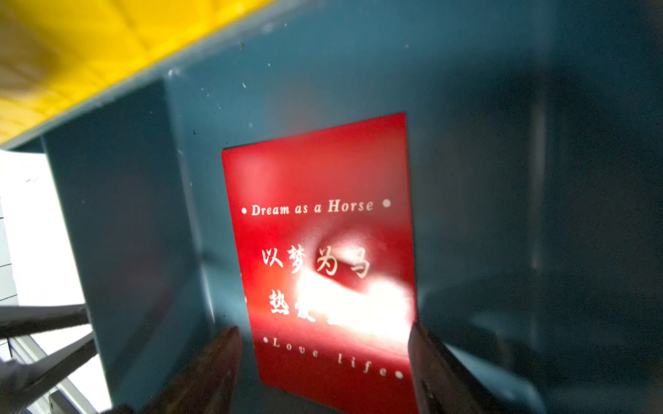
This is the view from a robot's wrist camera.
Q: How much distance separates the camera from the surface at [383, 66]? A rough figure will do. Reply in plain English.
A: The camera sees the surface at [383, 66] at a depth of 9 cm.
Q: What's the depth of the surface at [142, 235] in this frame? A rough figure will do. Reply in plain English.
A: The surface at [142, 235] appears at a camera distance of 12 cm.
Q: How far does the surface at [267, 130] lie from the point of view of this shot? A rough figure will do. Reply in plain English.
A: In this image, the depth of the surface at [267, 130] is roughly 12 cm.
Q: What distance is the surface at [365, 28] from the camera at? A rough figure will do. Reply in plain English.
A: The distance between the lens and the surface at [365, 28] is 9 cm.
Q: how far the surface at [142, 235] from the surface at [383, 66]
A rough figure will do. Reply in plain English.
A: The 3D distance between the surface at [142, 235] and the surface at [383, 66] comes to 14 cm.
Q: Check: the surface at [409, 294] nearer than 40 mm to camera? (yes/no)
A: no
